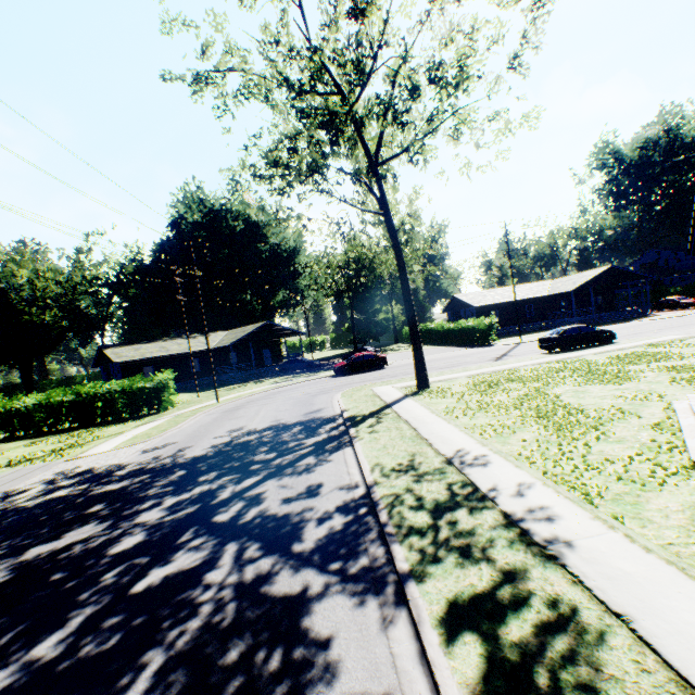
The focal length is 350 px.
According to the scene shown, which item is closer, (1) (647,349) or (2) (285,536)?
(2) (285,536)

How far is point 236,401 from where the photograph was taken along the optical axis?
83.7 ft

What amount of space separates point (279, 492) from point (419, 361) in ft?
38.6

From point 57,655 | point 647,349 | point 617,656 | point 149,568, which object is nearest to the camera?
point 617,656

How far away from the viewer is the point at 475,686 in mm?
3311

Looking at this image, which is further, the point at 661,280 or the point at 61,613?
the point at 661,280

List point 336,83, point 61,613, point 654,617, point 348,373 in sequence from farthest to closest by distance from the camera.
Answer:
point 348,373, point 336,83, point 61,613, point 654,617

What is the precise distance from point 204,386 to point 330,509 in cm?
3901

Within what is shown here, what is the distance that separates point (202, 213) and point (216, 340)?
22.3 m

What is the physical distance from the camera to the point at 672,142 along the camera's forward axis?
63438mm

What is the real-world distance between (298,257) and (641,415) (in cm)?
6389

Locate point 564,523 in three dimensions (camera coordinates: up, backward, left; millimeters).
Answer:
(-2795, -5504, -3431)

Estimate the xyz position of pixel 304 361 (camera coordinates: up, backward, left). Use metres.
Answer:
(-1.56, -39.94, 4.93)

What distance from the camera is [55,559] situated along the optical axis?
7051 millimetres

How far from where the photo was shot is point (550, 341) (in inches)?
937

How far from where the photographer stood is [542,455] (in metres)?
8.09

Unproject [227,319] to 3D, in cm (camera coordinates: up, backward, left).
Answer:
(438, -5497, 1898)

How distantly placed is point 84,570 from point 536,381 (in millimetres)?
16863

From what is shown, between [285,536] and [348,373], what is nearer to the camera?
[285,536]

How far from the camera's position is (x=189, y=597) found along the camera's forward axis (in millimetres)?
5320

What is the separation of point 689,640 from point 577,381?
13.2m

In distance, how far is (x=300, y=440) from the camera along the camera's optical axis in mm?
12836

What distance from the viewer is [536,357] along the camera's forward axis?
22.6m
